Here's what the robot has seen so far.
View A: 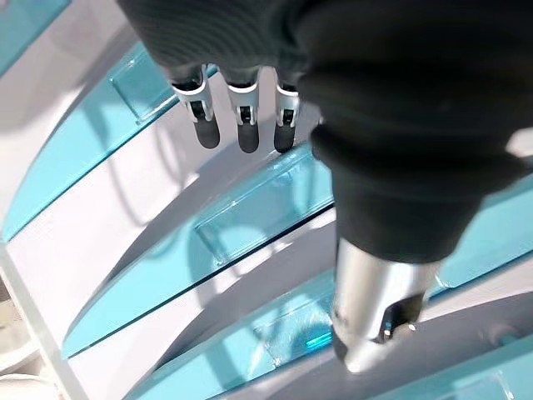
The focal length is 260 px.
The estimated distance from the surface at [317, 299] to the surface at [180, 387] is 0.106 m.
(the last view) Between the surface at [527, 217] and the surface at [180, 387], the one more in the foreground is the surface at [527, 217].
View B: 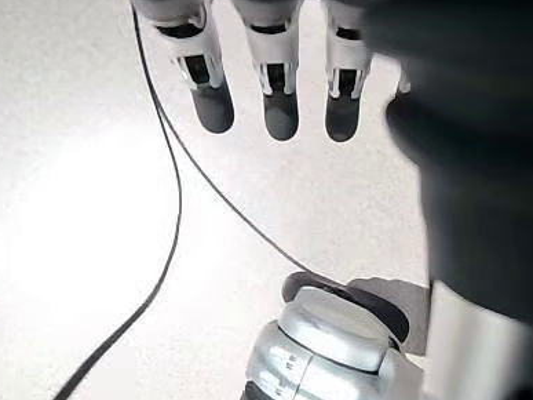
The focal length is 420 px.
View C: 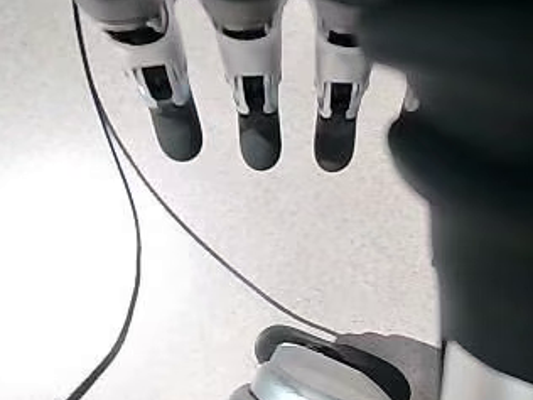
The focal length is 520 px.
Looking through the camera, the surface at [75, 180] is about 0.700 m away.
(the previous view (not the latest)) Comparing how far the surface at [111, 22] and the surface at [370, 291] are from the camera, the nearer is the surface at [370, 291].
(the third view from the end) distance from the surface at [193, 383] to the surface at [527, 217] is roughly 0.197 m
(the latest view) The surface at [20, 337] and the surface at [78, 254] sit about 0.126 m from each other.
